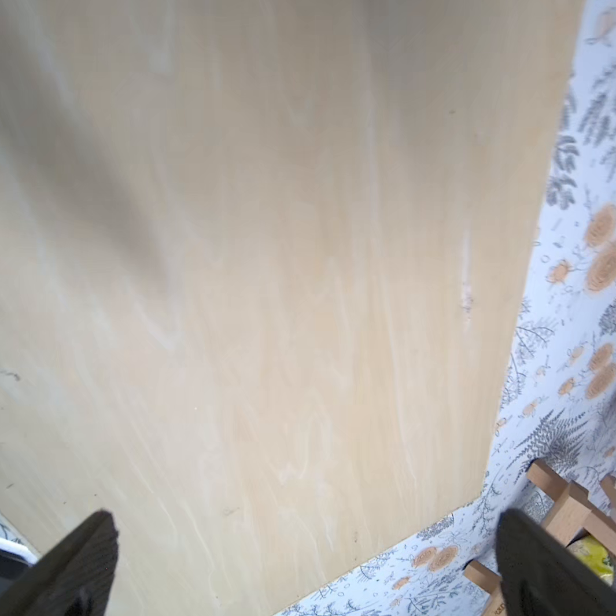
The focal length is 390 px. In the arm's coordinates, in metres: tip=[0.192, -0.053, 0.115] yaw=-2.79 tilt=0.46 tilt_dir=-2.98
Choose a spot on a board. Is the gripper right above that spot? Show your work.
Board: pixel (162, 231)
Going straight down, the gripper lands at: (205, 319)
Error right in the image ~ -0.011 m
Error up in the image ~ 0.039 m
Image right, in the arm's axes = (cos(yaw), sin(yaw)) = (cos(-2.79), sin(-2.79)) = (-0.939, -0.344)
Image up, in the arm's axes = (-sin(yaw), cos(yaw)) = (0.344, -0.939)
Move = error right * image right + error up * image up = -0.011 * (-0.939, -0.344) + 0.039 * (0.344, -0.939) = (0.024, -0.033) m
Goal = tip + move = (0.192, -0.053) + (0.024, -0.033) = (0.216, -0.086) m
Distance to move = sqrt(0.024**2 + (-0.033)**2) = 0.041 m
Lined up (within 0.02 m)? 0.041 >= 0.02, so no
